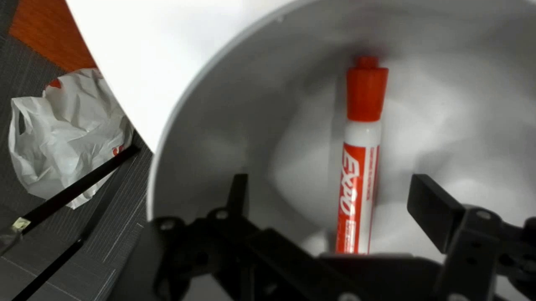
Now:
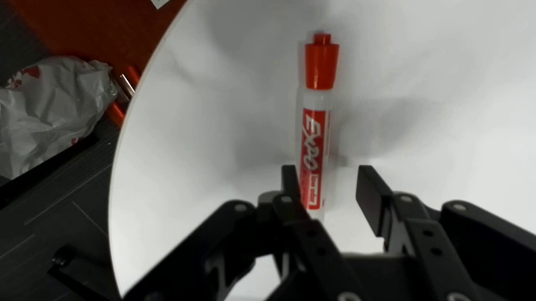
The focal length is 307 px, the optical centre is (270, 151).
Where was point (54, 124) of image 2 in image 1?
[87, 128]
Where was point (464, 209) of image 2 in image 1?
on the gripper
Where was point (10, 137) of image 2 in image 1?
[52, 154]
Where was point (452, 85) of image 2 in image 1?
out of view
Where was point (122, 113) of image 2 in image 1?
hidden
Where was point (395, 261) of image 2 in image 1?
on the gripper
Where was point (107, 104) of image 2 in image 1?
hidden
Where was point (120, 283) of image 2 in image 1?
[103, 56]
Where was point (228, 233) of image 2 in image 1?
on the gripper
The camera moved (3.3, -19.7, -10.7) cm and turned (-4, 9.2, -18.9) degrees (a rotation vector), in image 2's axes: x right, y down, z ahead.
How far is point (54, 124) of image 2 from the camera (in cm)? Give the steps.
Match in image 1: (87, 128)
Lens distortion: small
With the camera's turn undone = (87, 128) rotated by (4, -9.2, 18.9) degrees = (34, 28)
Disparity in y = 28 - 124 = -96 px
Pixels from centre = 28 - 151 = -123 px
Depth = (focal length × move down - pixels from centre × move ahead) / disparity = (307 × (-19.7) - (-123) × (-10.7)) / (-96) = (-6047.9 - 1316.1) / (-96) = -7364 / (-96) = 76.7 cm
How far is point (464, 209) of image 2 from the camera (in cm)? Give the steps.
Match in image 1: it moves with the camera, so can't triangulate
Depth ≈ 11.6 cm
